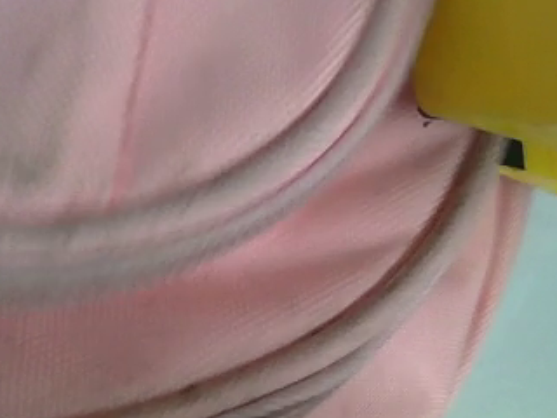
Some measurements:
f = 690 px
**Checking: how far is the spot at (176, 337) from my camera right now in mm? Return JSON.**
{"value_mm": 102}

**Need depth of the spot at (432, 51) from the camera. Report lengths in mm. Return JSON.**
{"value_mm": 98}

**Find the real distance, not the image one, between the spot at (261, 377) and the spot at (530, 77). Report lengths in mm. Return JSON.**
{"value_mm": 59}

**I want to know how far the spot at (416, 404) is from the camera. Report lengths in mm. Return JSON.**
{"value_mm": 134}

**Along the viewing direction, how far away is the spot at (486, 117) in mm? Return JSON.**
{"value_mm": 87}

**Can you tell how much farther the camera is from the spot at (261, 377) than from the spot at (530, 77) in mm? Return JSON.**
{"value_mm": 28}

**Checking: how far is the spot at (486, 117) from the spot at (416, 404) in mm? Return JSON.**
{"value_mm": 70}

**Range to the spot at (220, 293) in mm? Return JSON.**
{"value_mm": 106}

